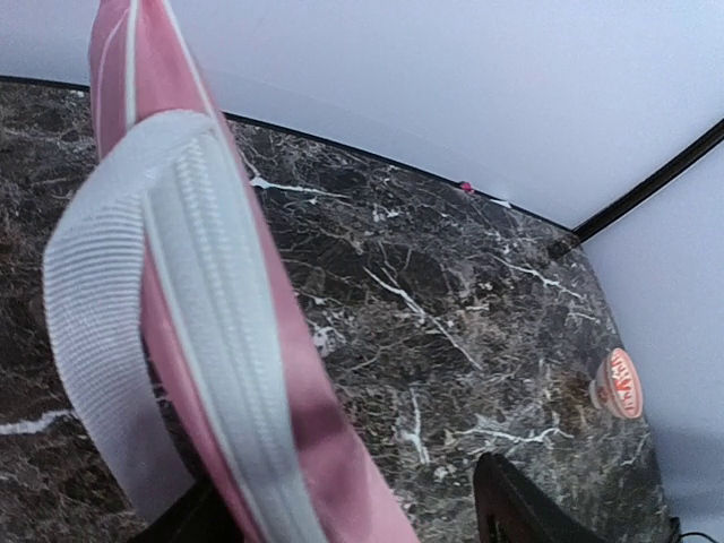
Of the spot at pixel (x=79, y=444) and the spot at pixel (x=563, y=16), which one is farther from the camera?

The spot at pixel (x=563, y=16)

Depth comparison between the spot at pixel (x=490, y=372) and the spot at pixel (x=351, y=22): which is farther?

The spot at pixel (x=490, y=372)

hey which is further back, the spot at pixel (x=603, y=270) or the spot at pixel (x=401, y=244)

The spot at pixel (x=603, y=270)

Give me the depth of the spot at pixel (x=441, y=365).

~37.0 centimeters

